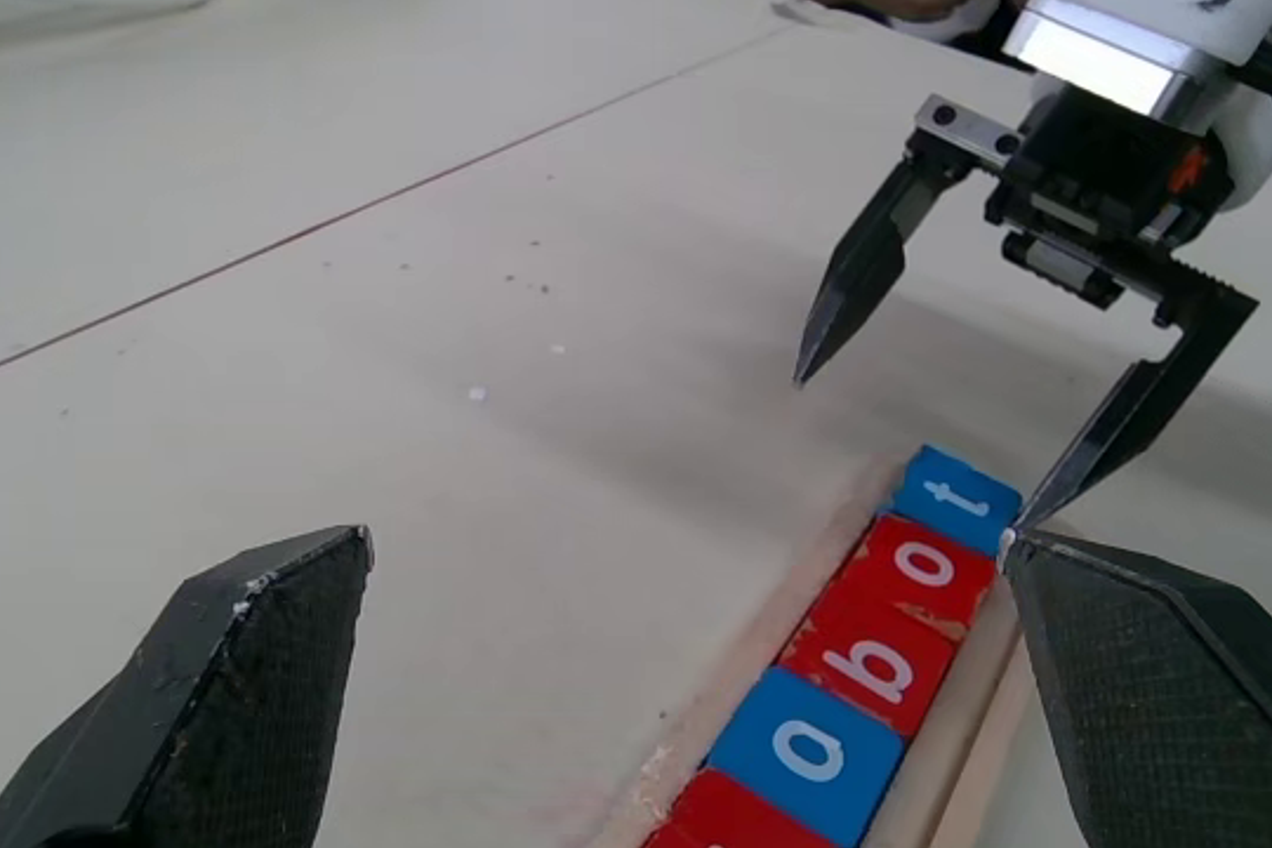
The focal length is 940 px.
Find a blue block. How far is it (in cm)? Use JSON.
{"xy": [799, 747], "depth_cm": 18.2}
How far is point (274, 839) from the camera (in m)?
0.074
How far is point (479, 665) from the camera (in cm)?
19.2
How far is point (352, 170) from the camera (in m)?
0.336
